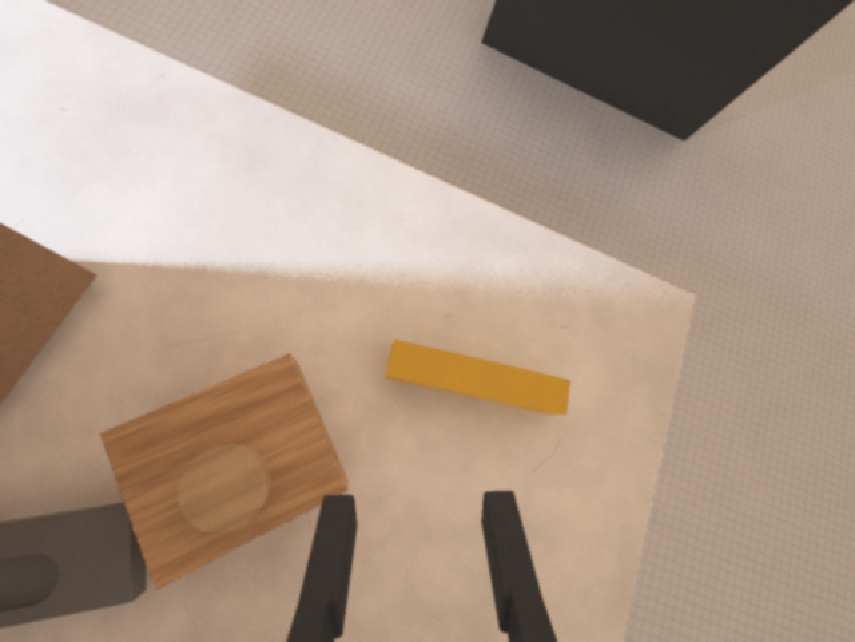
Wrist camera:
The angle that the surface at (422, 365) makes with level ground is 0 degrees.
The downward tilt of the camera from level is 74 degrees.
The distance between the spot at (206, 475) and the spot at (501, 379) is 11.8 cm.
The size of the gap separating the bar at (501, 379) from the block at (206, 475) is 3.1 cm.
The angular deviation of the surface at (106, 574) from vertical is 90 degrees.
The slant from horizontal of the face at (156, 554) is 0 degrees.
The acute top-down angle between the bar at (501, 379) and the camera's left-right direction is 11 degrees.
